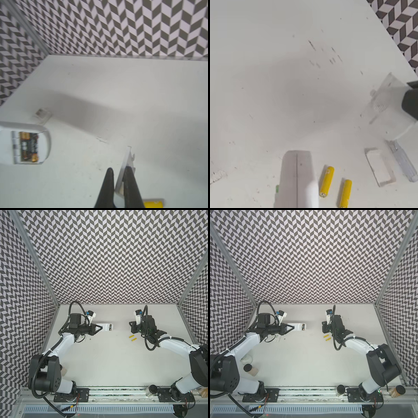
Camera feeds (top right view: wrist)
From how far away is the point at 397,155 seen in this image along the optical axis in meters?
0.50

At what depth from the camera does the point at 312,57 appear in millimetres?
510

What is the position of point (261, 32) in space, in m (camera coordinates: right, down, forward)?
(-0.080, -0.096, 0.460)

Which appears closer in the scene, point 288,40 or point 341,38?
point 288,40

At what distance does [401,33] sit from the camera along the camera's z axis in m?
0.80

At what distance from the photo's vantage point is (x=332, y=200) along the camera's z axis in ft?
1.17

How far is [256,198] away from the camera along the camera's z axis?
0.960ft

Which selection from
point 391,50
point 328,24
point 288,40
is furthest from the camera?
point 391,50

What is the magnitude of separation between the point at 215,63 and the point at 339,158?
20.4 centimetres

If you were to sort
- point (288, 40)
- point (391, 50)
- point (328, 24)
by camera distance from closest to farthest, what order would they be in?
point (288, 40), point (328, 24), point (391, 50)

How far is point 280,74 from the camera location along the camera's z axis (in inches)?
17.18

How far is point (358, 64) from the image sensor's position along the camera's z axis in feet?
1.95

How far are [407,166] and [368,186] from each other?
11.9 cm

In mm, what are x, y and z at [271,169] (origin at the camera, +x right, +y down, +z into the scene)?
(-50, 74, 326)

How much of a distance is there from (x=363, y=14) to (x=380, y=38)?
6.3 cm

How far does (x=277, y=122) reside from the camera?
0.38 meters

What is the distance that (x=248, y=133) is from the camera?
0.34 metres

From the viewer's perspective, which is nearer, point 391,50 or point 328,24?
point 328,24

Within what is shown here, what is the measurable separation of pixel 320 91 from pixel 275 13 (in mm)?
147

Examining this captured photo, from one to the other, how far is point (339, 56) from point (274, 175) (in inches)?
11.78

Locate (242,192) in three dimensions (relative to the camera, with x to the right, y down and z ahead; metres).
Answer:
(-0.075, 0.089, 0.287)

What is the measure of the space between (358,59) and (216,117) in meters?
0.36
